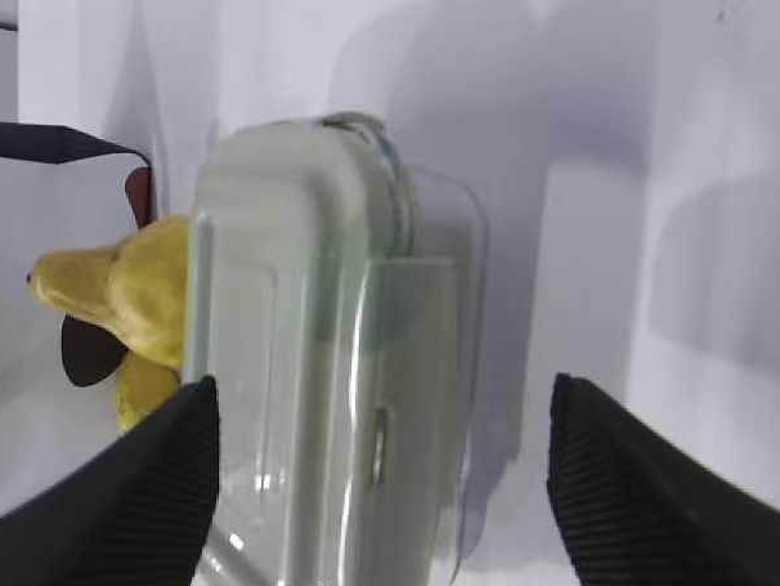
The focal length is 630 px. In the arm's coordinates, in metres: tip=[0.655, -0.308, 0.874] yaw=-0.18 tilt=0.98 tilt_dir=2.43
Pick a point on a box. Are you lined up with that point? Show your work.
Box: at (321, 374)
Going straight down, the gripper lands at: (574, 385)
Offset right in the image ≈ -0.028 m
Offset up in the image ≈ 0.006 m
Image right, in the arm's axes = (cos(yaw), sin(yaw)) = (cos(-0.18), sin(-0.18)) = (0.984, -0.179)
Image up, in the arm's axes = (-sin(yaw), cos(yaw)) = (0.179, 0.984)
Move = offset right × image right + offset up × image up = -0.028 × (0.984, -0.179) + 0.006 × (0.179, 0.984) = (-0.026, 0.011) m
Target = tip + move = (0.655, -0.308) + (-0.026, 0.011) = (0.629, -0.297) m
Length of the move = √((-0.026)² + 0.011²) = 0.028 m
Lined up (within 0.02 m)? 0.028 ≥ 0.02, so no
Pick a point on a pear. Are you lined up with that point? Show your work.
Pear: at (133, 303)
Going straight down, the gripper lands at: (574, 385)
Offset right in the image ≈ -0.173 m
Offset up in the image ≈ 0.021 m
Image right, in the arm's axes = (cos(yaw), sin(yaw)) = (cos(-0.18), sin(-0.18)) = (0.984, -0.179)
Image up, in the arm's axes = (-sin(yaw), cos(yaw)) = (0.179, 0.984)
Move = offset right × image right + offset up × image up = -0.173 × (0.984, -0.179) + 0.021 × (0.179, 0.984) = (-0.166, 0.052) m
Target = tip + move = (0.655, -0.308) + (-0.166, 0.052) = (0.489, -0.256) m
Length of the move = √((-0.166)² + 0.052²) = 0.174 m
Lined up (within 0.02 m)? 0.174 ≥ 0.02, so no
